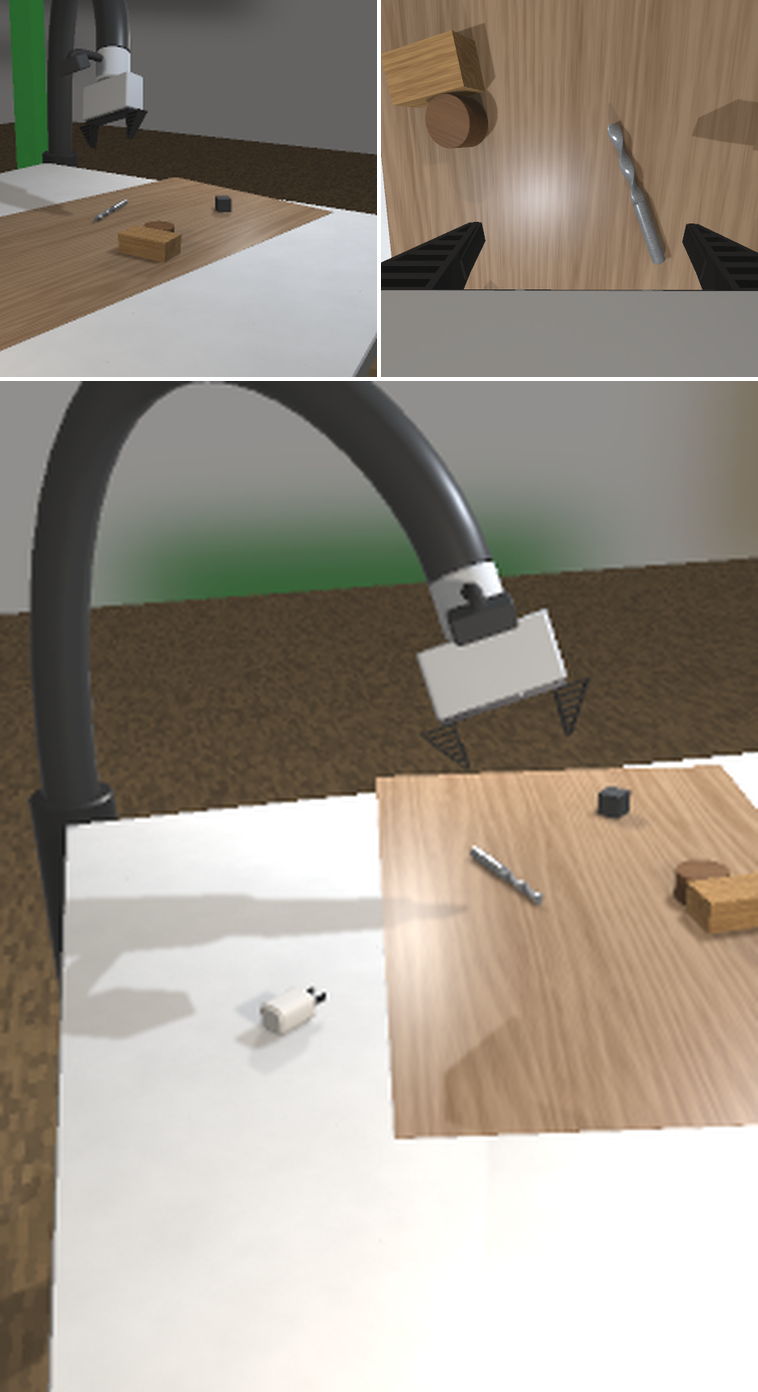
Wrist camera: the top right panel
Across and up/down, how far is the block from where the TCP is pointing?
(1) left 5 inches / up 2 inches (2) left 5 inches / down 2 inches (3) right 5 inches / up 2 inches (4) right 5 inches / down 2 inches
1

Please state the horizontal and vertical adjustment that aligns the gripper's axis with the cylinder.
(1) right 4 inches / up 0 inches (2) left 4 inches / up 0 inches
2

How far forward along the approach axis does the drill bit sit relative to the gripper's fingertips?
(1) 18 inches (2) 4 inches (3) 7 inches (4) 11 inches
2

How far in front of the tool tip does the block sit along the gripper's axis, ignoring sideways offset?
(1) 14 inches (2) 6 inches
2

